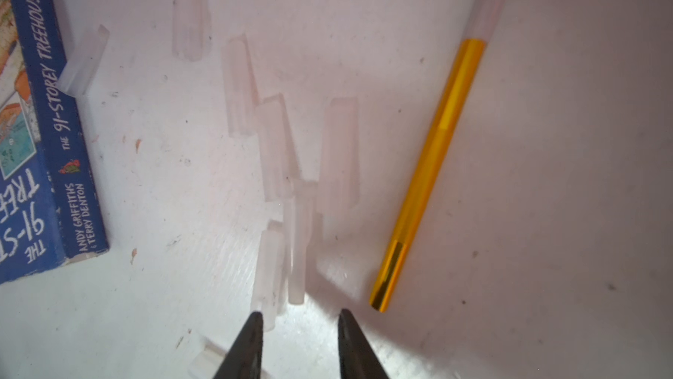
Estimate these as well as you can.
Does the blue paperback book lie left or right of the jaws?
Left

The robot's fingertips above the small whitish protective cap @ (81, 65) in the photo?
No

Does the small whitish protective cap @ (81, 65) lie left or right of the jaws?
Left

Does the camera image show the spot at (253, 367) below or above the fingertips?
Below

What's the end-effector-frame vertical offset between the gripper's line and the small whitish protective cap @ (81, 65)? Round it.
Up: 0.08m

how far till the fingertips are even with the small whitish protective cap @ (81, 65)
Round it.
0.12m

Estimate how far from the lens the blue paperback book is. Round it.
0.15m

